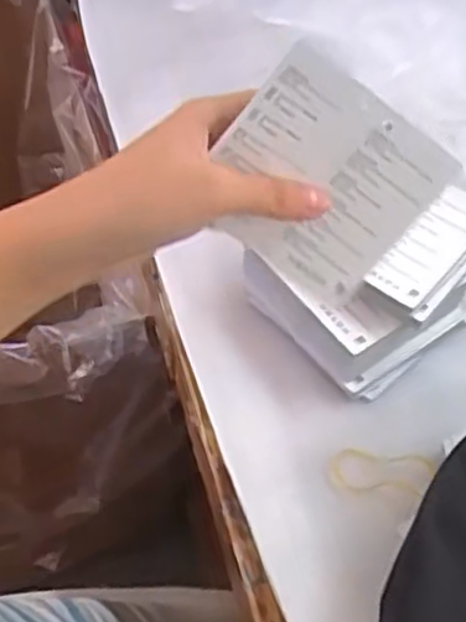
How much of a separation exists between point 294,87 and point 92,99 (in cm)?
57.2

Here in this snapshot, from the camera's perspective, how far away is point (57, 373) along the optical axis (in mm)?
671

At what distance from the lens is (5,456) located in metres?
0.729

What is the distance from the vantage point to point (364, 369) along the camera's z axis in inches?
18.51

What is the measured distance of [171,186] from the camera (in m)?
0.343

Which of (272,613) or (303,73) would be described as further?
(272,613)

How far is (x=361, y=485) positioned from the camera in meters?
0.449

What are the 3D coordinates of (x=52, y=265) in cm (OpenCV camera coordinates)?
(-7.8, -2.0, 35.5)

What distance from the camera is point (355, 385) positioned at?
46.9 cm

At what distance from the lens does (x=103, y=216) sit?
1.143ft

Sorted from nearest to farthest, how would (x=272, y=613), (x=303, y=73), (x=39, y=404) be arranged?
(x=303, y=73)
(x=272, y=613)
(x=39, y=404)

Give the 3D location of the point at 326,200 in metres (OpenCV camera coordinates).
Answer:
(0.042, -0.050, 0.373)

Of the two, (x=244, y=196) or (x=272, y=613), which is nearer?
(x=244, y=196)

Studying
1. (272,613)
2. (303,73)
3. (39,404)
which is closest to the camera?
(303,73)

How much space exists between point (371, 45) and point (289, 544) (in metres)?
0.322

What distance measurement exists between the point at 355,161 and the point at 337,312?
10.4 cm

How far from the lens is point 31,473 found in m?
0.761

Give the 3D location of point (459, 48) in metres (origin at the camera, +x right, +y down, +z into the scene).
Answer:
(0.135, -0.157, 0.492)

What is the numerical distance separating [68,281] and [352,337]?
0.165 m

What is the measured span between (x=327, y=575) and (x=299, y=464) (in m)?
0.062

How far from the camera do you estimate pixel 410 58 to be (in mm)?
514

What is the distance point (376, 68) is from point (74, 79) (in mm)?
439
